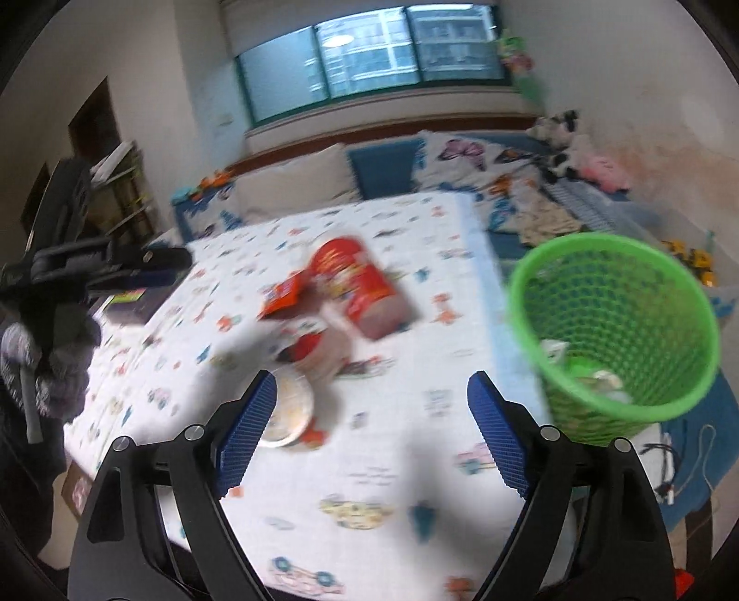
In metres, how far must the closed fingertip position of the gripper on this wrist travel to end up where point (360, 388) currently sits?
0.129

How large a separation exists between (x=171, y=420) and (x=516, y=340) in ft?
1.255

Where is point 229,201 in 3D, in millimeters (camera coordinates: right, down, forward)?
(-750, -512, 1304)

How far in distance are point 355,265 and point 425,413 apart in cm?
15.8

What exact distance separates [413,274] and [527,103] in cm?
203.6

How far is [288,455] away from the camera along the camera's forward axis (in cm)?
20.5

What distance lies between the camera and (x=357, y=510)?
0.530 feet

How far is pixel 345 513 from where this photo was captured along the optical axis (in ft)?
0.525

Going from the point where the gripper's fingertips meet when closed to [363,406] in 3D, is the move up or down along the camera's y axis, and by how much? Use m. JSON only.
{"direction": "down", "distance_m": 0.056}

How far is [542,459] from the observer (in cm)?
6.3

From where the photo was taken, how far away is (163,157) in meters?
1.374

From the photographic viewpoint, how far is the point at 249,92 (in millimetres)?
1699

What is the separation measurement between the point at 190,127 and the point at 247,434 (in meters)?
1.956

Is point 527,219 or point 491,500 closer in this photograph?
point 491,500

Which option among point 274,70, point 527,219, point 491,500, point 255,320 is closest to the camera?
point 491,500

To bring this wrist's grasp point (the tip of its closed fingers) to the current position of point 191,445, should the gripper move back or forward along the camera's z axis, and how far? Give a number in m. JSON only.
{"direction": "back", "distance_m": 0.067}

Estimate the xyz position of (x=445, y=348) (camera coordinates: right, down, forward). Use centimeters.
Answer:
(7.1, 4.8, 26.6)

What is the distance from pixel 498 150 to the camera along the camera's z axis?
105.4 cm

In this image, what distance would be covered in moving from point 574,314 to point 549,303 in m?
0.068

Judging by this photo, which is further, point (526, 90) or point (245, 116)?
point (245, 116)

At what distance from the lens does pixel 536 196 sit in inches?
38.42

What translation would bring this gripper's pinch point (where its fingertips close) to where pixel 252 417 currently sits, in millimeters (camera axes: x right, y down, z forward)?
(-43, 5, -41)

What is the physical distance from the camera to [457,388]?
229mm

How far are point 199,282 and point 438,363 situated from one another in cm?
50.2

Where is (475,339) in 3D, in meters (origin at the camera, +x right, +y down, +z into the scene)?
(0.102, 0.040, 0.265)

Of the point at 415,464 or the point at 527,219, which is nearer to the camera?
the point at 415,464

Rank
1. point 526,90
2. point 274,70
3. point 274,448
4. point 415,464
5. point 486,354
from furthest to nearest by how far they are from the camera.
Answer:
point 274,70
point 526,90
point 486,354
point 274,448
point 415,464
